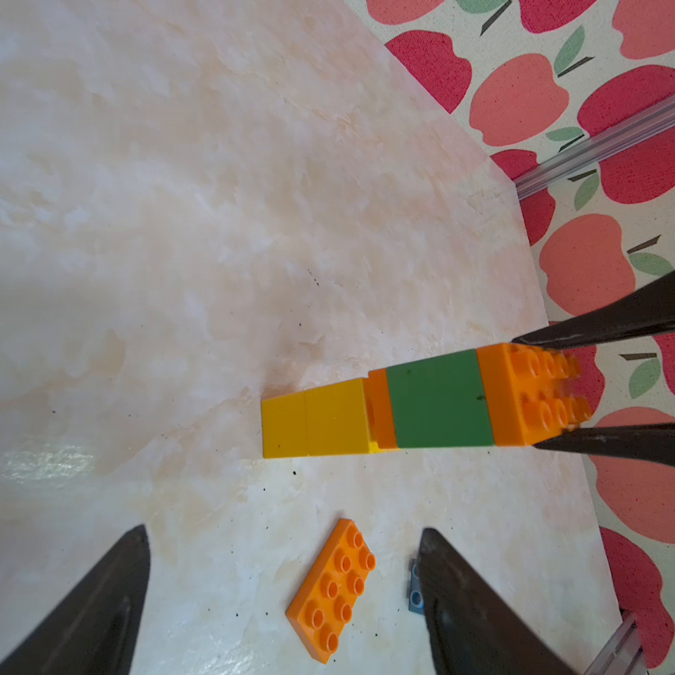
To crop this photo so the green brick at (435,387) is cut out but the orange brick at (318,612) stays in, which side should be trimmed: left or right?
Right.

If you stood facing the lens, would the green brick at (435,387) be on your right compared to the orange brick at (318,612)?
No.

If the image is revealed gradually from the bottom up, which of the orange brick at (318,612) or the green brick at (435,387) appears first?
The orange brick.

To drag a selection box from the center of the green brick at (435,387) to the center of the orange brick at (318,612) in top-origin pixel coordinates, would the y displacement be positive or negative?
Positive.

